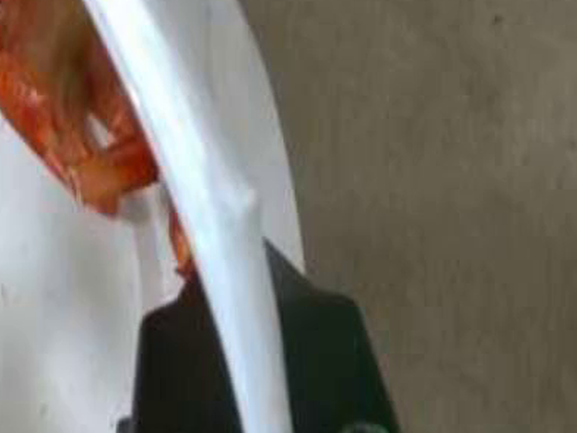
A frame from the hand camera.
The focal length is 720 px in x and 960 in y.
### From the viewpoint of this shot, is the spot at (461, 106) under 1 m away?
Yes.

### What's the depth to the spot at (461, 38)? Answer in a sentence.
The spot at (461, 38) appears at a camera distance of 71.5 cm.

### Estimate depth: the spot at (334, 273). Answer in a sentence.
From the viewpoint of this photo, the spot at (334, 273) is 80.9 cm away.

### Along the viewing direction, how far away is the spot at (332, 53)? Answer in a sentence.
From the viewpoint of this photo, the spot at (332, 53) is 76.2 cm away.

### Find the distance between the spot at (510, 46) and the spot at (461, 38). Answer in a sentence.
The Euclidean distance from the spot at (510, 46) to the spot at (461, 38) measures 4.3 cm.

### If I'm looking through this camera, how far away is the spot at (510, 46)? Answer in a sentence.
From where the picture was taken, the spot at (510, 46) is about 70.2 cm away.

